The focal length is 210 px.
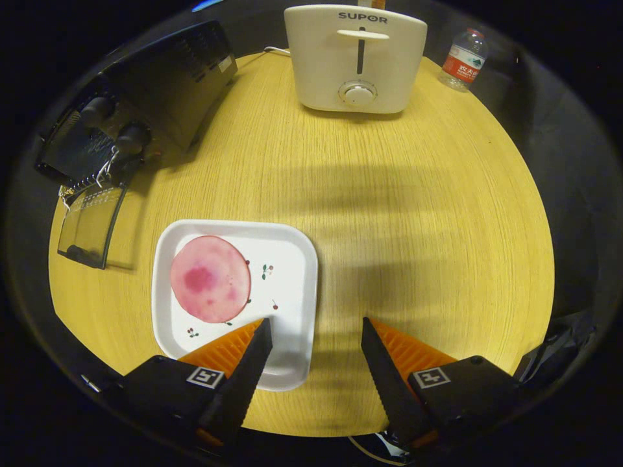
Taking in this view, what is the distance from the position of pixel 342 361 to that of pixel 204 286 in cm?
13.1

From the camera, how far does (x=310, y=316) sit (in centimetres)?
13.6

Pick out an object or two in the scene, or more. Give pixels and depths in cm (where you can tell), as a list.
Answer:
- black toaster oven (160, 91)
- small water bottle (464, 60)
- white square plate (290, 272): 15.5 cm
- white slot toaster (355, 58)

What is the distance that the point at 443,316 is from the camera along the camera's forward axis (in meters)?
0.126

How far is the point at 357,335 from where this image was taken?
0.443 ft

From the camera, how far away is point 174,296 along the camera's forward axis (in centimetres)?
15.7

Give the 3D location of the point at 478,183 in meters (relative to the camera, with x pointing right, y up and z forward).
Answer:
(0.167, 0.059, 0.154)

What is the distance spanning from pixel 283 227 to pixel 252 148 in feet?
0.374

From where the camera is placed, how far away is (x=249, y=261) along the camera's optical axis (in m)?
0.160

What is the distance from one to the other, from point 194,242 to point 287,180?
10.4 centimetres

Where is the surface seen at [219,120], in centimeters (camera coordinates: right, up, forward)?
(-12.8, 17.8, 22.5)

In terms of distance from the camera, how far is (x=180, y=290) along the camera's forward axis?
6.10 inches

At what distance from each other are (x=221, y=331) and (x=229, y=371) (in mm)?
84

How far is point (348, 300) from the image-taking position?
143 millimetres

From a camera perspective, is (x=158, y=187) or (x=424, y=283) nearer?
(x=424, y=283)

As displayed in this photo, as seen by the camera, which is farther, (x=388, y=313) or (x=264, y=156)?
(x=264, y=156)

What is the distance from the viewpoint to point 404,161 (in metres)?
0.171
